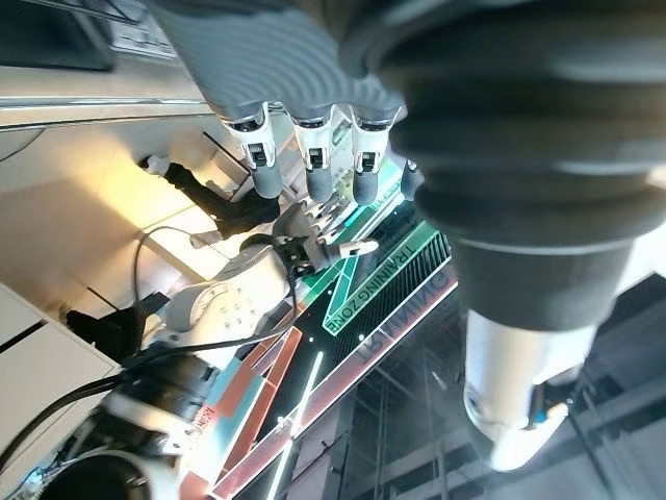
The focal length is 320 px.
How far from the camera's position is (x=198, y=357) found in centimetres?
25.9

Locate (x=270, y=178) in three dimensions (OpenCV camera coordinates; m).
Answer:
(-0.035, -0.045, 0.164)

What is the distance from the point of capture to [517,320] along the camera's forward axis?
83 mm

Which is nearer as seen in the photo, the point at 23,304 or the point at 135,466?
the point at 135,466

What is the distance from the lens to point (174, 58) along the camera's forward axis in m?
0.45

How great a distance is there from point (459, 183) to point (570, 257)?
2.8cm

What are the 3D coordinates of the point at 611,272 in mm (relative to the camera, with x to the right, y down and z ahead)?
(58, 1, 70)

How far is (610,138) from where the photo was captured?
5.1 centimetres

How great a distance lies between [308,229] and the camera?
0.36 metres

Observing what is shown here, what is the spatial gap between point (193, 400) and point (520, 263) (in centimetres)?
25.4

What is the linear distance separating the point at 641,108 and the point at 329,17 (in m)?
0.05

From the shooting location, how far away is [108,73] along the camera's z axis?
35.3 centimetres

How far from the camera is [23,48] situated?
0.877ft

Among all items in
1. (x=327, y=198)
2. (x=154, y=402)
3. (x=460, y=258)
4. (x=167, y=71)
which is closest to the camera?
(x=460, y=258)

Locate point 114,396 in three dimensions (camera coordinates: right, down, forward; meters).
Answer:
(-0.159, 0.090, 0.232)

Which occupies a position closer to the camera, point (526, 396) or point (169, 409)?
point (526, 396)

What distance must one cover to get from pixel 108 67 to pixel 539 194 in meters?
0.46

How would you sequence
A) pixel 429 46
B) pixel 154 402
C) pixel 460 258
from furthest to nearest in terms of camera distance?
pixel 154 402 → pixel 460 258 → pixel 429 46

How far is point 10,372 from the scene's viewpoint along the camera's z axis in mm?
977

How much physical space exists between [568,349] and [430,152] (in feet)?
0.22

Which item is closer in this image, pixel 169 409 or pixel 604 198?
pixel 604 198

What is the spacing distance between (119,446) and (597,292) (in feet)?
0.89

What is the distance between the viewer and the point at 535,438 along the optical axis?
0.389 ft
